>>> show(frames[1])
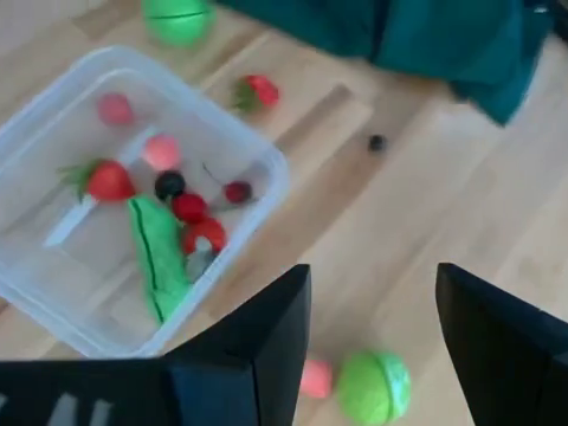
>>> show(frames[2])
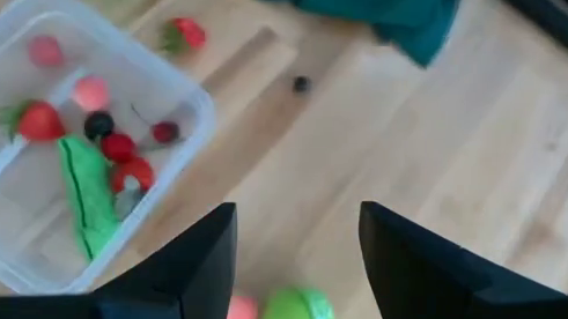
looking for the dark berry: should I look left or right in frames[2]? Left.
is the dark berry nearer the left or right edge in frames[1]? Left.
